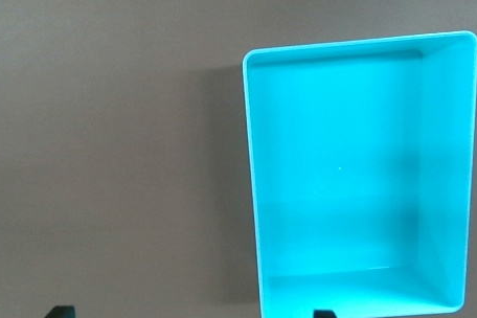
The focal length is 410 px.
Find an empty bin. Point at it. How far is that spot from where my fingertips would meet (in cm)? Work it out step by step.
Where the fingertips would meet: pixel (197, 316), depth ~ 16.4 cm
Empty bin: pixel (359, 189), depth ~ 54.8 cm
Ahead = object depth - fingertip depth = 54.8 - 16.4 = 38.4 cm
Right of the fingertips ~ 19.4 cm
Down from the fingertips ~ -3.2 cm
Total distance = sqrt(ahead**2 + right**2 + down**2) = sqrt(38.4**2 + 19.4**2 + (-3.2)**2) = 43.1 cm
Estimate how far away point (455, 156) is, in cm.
46.2
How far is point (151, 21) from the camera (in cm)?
50.0
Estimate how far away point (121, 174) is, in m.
0.545
